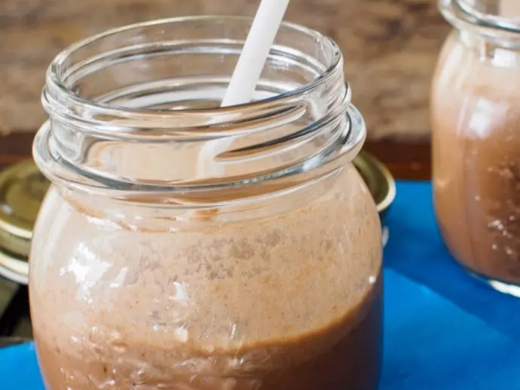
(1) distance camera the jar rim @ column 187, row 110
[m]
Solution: 0.414 metres
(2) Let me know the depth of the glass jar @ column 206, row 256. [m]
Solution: 0.403 metres
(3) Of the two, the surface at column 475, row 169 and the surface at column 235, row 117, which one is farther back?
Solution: The surface at column 475, row 169
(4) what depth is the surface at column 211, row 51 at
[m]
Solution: 0.454 metres
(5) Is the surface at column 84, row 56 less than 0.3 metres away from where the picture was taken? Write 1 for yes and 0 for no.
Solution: 0
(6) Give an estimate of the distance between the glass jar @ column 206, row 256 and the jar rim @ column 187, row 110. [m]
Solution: 0.035 metres
